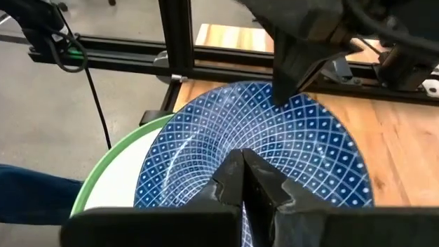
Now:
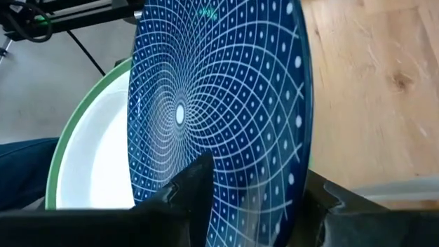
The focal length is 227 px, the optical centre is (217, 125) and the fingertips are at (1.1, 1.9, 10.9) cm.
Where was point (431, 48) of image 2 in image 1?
[394, 165]
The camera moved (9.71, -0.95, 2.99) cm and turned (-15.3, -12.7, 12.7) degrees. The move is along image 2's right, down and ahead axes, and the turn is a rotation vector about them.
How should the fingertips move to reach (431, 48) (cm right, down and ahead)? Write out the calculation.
Match in image 1: (394, 165)
Lens distortion: small
With the camera's turn undone = (394, 165) rotated by (15.3, 12.7, -12.7) degrees = (496, 49)
Shift in x = 496 − 431 = 65 px
Pixels from centre = 496 − 217 = 279 px
Depth = (focal length × move right − pixels from centre × move ahead) / shift = (227 × 9.71 − 279 × 2.99) / 65 = (2204.17 − 834.21) / 65 = 1369.96 / 65 = 21.1 cm
Right of the camera ≈ 20.1 cm
Down from the camera ≈ -7.2 cm
Offset = (right, down, depth) − fingertips = (20.1, -7.2, 21.1) − (1.1, 1.9, 10.9) = (19.0, -9.1, 10.2) cm
Between the fingers? no
